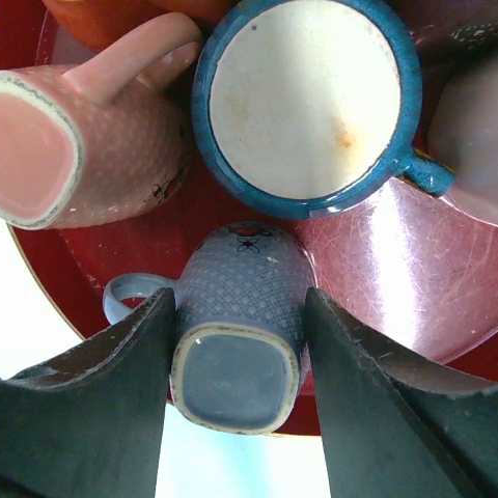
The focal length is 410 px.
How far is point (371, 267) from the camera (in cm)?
20.7
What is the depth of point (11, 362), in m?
0.257
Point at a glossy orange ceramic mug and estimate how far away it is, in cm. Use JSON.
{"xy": [95, 21], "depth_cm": 15.2}
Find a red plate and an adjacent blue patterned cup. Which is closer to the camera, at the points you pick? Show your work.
Red plate: at (439, 279), depth ≈ 20.4 cm
Adjacent blue patterned cup: at (307, 93), depth ≈ 13.0 cm
Depths: 13.0 < 20.4
Answer: adjacent blue patterned cup
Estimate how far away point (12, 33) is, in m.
0.185
